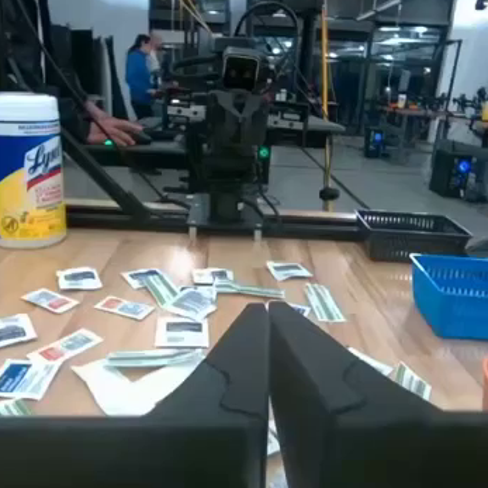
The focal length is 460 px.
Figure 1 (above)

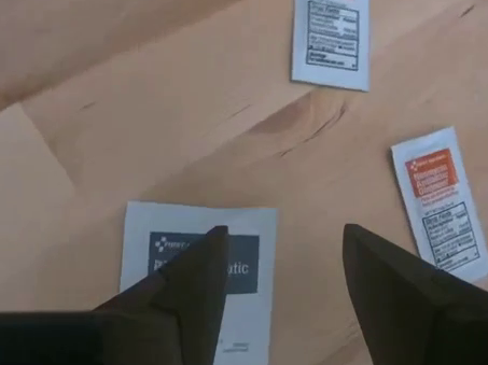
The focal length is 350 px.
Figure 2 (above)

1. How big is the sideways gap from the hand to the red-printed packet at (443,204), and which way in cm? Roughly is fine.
Estimate: 6cm right.
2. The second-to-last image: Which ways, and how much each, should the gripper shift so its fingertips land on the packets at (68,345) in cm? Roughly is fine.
Move 16cm left, 19cm down and 27cm forward.
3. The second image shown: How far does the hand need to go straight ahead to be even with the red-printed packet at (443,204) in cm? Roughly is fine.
3cm from the fingertips.
